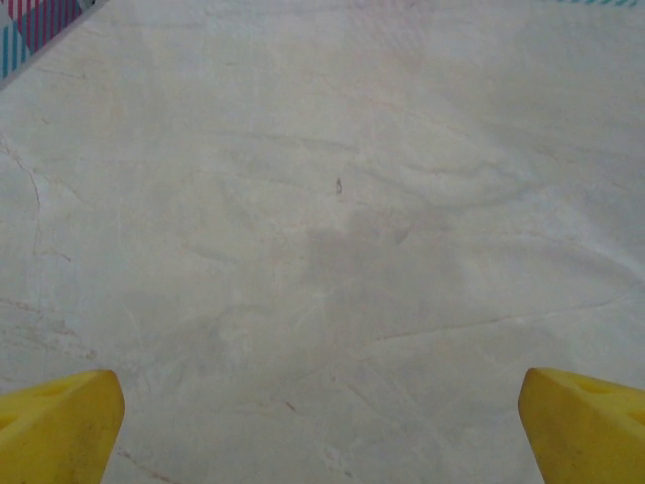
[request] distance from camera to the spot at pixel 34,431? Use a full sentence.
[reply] In camera coordinates, the spot at pixel 34,431 has a depth of 6.6 cm.
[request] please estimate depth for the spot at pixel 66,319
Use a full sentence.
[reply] From the viewpoint of this photo, the spot at pixel 66,319 is 15.5 cm away.
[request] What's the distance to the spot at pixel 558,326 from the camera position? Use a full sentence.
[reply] From the lens, the spot at pixel 558,326 is about 15.5 cm away.
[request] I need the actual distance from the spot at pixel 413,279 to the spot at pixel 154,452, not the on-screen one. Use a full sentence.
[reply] distance from the spot at pixel 413,279 to the spot at pixel 154,452 is roughly 11.5 cm
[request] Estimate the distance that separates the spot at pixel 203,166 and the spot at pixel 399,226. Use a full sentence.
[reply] The real-world distance between the spot at pixel 203,166 and the spot at pixel 399,226 is approximately 10.6 cm.
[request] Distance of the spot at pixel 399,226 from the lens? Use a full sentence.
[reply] The distance from the camera to the spot at pixel 399,226 is 18.5 cm.
